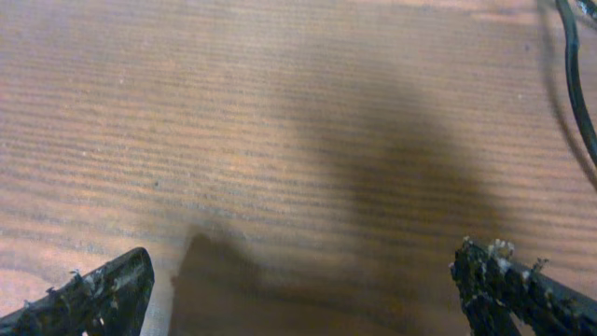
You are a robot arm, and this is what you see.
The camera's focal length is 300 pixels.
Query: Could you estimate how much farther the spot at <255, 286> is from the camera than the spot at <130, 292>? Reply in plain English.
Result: Looks like 2.9 centimeters.
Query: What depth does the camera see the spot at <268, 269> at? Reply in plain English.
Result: I'd say 11.4 centimeters.
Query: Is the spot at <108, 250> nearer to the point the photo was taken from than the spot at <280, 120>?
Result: Yes
